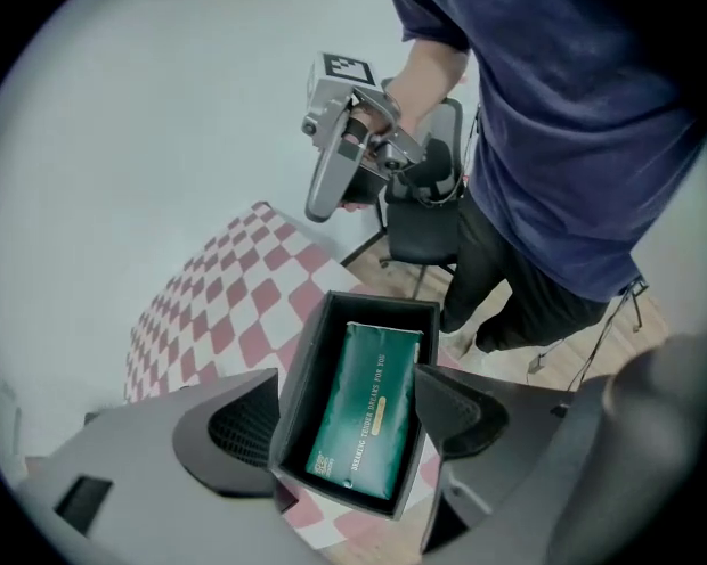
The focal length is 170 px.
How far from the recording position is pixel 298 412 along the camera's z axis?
14.6cm

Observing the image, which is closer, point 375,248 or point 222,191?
point 222,191

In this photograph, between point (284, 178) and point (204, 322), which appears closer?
point (204, 322)

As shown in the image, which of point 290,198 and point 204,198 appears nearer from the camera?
point 204,198

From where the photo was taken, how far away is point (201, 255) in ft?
1.918

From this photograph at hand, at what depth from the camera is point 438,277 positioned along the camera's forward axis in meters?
1.223

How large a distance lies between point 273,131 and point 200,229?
1.754ft

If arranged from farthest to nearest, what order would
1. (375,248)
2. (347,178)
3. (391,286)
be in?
1. (375,248)
2. (391,286)
3. (347,178)

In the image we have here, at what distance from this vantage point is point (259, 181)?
2.152 feet

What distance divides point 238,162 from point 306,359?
32.19 inches

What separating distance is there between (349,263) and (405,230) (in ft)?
2.120

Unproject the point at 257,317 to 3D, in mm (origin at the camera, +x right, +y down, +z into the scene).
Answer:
(-203, 74, 331)

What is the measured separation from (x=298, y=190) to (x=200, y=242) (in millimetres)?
537

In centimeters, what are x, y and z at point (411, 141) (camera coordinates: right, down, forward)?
(6.8, -16.5, 16.4)

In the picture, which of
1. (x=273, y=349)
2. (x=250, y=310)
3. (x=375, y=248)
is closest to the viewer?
(x=273, y=349)

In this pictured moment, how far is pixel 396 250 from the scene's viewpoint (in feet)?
2.610

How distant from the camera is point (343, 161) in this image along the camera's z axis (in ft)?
0.439

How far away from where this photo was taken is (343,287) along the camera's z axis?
31.9cm

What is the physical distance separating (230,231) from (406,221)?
33.23 inches

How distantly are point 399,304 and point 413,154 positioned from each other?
179 mm

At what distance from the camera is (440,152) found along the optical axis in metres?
0.757

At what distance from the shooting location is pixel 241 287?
396 millimetres

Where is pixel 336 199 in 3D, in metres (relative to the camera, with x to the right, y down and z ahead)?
(-0.015, -0.075, 0.147)
